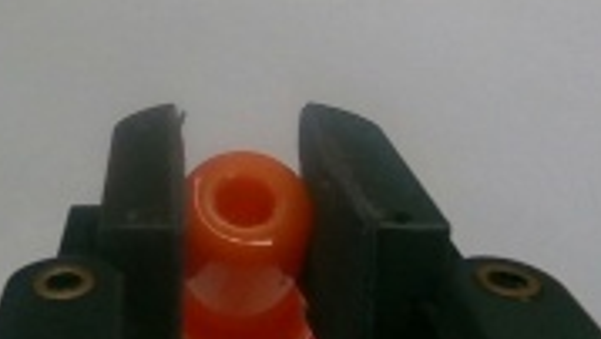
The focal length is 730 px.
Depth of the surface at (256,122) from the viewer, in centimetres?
26.9 centimetres
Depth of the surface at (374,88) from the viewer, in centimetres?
28.2 centimetres
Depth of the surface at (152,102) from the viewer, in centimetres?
27.9 centimetres
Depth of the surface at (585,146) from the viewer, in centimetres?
25.8 centimetres
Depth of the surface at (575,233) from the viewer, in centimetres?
23.0 centimetres
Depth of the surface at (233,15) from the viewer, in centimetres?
32.4 centimetres
